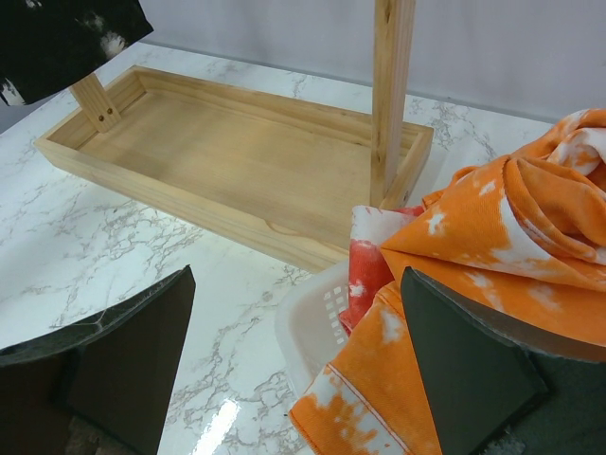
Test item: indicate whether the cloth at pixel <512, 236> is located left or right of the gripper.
right
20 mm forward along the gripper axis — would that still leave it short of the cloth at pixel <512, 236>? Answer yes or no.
yes
